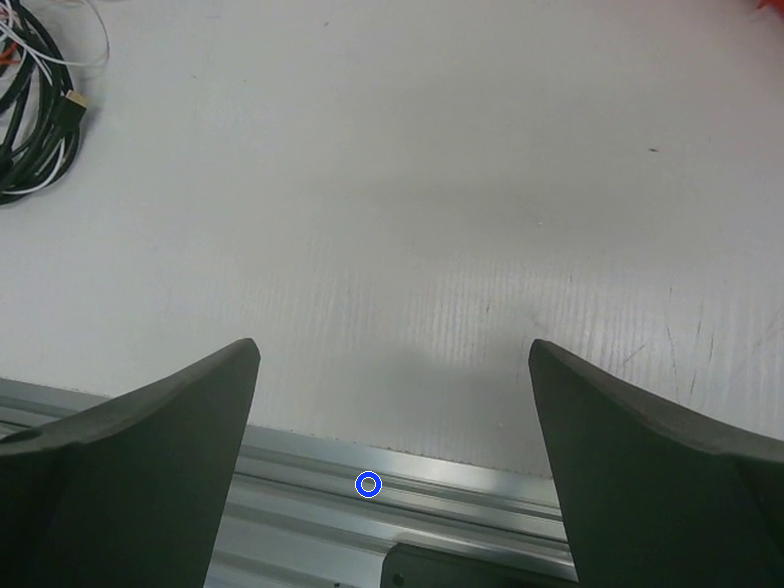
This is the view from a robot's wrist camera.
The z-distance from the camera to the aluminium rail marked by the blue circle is 277 mm.
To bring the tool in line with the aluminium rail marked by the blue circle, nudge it left.
